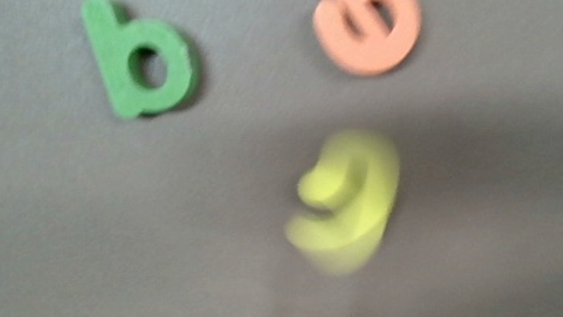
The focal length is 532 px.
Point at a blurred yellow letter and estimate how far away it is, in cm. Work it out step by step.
Position in the image: (347, 199)
Edges: (318, 267), (369, 133)
Size in the image = √((369 − 318)² + (267 − 133)²) = 143 px
Actual size ≈ 4.3 cm
Distance = focal length × actual size / size in the image = 532 × 4.3 / 143 = 16.0 cm
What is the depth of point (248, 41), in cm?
14.6
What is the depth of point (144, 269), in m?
0.160
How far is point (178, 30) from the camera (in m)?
0.146
